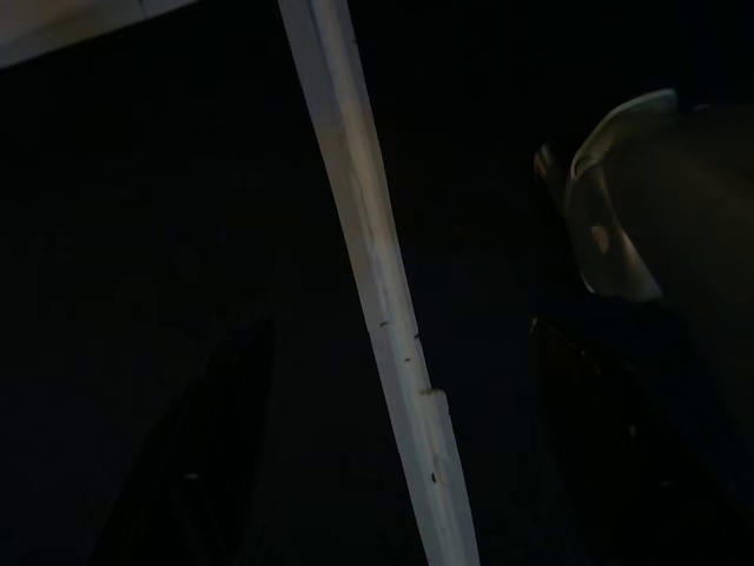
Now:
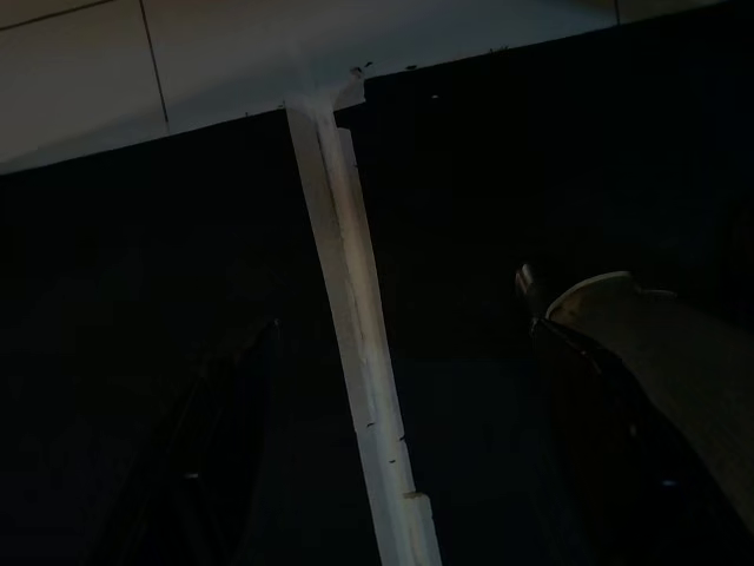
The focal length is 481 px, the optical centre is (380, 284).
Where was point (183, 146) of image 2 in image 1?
[161, 30]
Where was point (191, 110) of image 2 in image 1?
out of view
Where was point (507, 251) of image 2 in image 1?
[525, 130]
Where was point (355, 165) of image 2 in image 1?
[353, 40]
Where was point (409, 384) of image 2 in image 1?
[422, 281]
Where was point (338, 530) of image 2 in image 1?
[356, 428]
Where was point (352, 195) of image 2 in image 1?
[352, 75]
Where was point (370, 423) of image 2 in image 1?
[383, 323]
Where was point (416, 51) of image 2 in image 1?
out of view
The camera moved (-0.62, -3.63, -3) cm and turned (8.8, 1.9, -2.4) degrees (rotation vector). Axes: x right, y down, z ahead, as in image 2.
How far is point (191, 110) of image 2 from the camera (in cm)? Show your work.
Match in image 1: out of view, so can't triangulate
Estimated depth ≈ 54.0 cm
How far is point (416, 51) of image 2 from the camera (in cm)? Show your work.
Match in image 1: out of view, so can't triangulate
Estimated depth ≈ 51.8 cm
